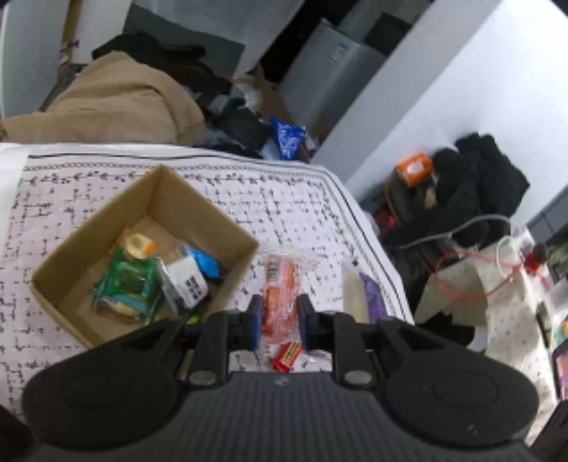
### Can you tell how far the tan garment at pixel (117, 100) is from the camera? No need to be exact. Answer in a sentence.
Along the camera's viewing axis, the tan garment at pixel (117, 100) is 0.49m out.

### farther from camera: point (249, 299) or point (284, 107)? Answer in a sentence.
Of the pair point (249, 299) and point (284, 107), the one farther out is point (284, 107).

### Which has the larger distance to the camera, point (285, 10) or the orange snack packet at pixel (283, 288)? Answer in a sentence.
Comparing the orange snack packet at pixel (283, 288) and point (285, 10), the more distant object is point (285, 10).

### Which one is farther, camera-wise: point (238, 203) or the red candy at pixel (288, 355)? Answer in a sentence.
In terms of distance to the camera, between point (238, 203) and the red candy at pixel (288, 355) the larger belongs to point (238, 203).

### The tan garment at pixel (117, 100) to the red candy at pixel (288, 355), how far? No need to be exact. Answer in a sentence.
The red candy at pixel (288, 355) lies at a distance from the tan garment at pixel (117, 100) of about 0.66m.

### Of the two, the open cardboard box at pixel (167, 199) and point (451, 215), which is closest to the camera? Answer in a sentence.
In the comparison between the open cardboard box at pixel (167, 199) and point (451, 215), the closer to the camera is the open cardboard box at pixel (167, 199).

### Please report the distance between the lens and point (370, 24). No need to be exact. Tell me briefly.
The camera sees point (370, 24) at a depth of 1.28m.

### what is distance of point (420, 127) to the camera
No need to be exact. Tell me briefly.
Point (420, 127) appears at a camera distance of 0.79m.

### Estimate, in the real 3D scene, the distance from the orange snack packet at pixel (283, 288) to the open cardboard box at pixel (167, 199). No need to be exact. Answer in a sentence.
The distance separating the orange snack packet at pixel (283, 288) and the open cardboard box at pixel (167, 199) is roughly 0.22m.

